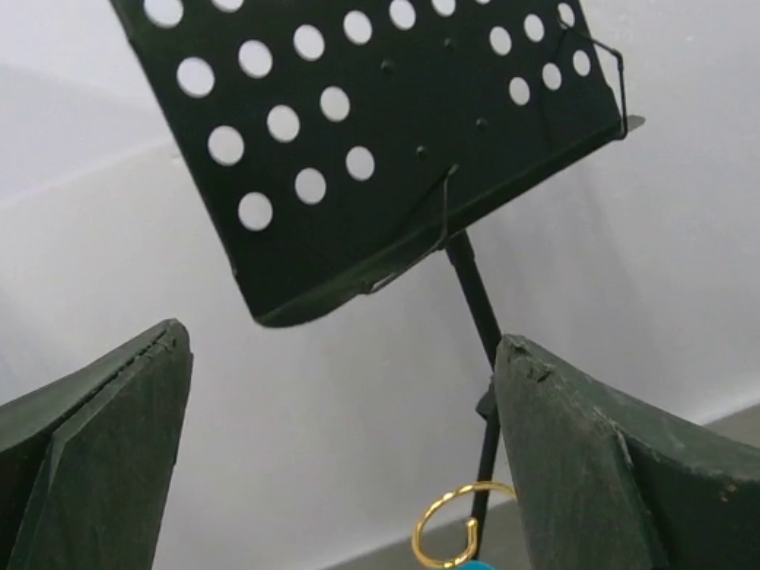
Query: Give me the side offset to the music stand at [363, 104], measured from the fingertips. Measure in centimeters. Count right as positive.
Result: 1.1
Query: 36 cm forward along the gripper axis — would that still leave it short of the music stand at [363, 104]?
Result: no
